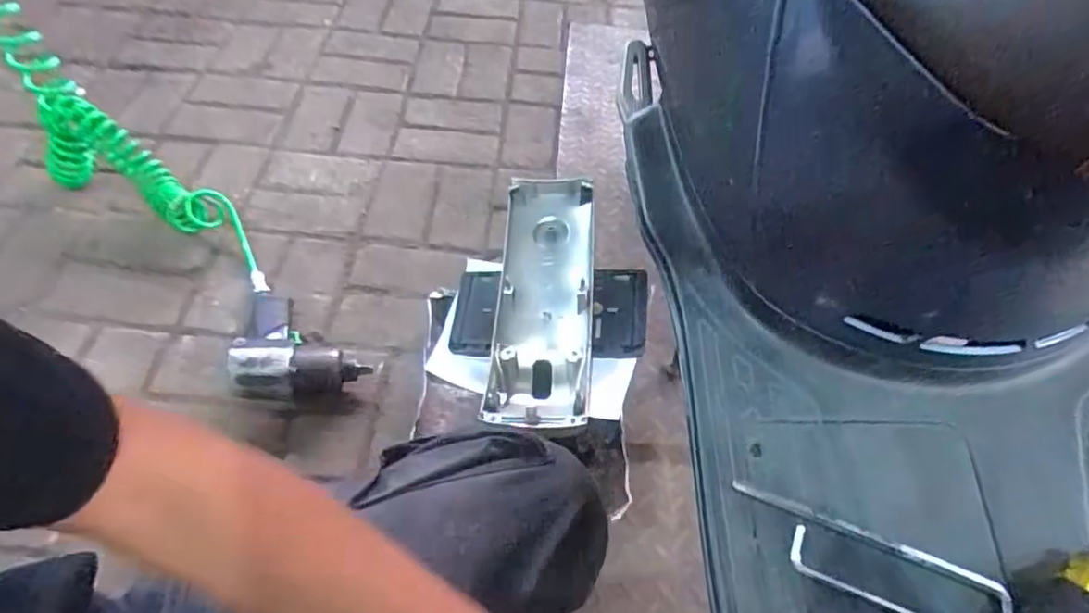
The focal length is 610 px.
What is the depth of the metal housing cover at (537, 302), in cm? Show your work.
Edges: (562, 179), (532, 428)
Physical size ≈ 35.7 cm
Size in pixels = √((562 - 532)² + (428 - 179)²) = 251 px
Distance = focal length · physical size / size in pixels = 610 · 35.7 / 251 = 86.8 cm
